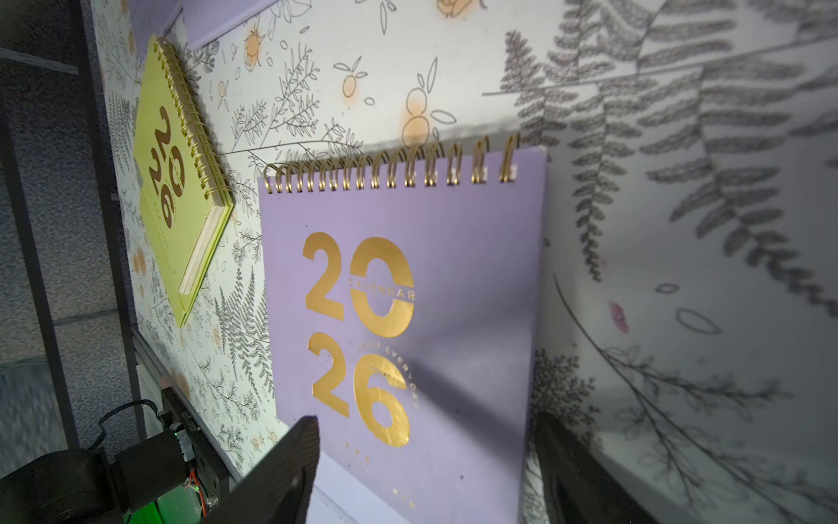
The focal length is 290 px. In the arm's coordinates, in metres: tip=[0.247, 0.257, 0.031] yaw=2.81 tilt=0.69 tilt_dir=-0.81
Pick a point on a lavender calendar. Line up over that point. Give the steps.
Lavender calendar: pixel (407, 316)
Spot straight below the gripper: (447, 409)
Error right in the image ≈ -0.017 m
Error up in the image ≈ 0.029 m
Image right, in the arm's axes = (cos(yaw), sin(yaw)) = (cos(2.81), sin(2.81)) = (-0.946, 0.326)
Image up, in the arm's axes = (-sin(yaw), cos(yaw)) = (-0.326, -0.946)
Move = error right × image right + error up × image up = -0.017 × (-0.946, 0.326) + 0.029 × (-0.326, -0.946) = (0.007, -0.033) m
New position = tip + move = (0.247, 0.257) + (0.007, -0.033) = (0.254, 0.224) m
Distance to move = √(0.007² + (-0.033)²) = 0.034 m
Lined up to begin with (within 0.02 m)? 0.034 ≥ 0.02, so no
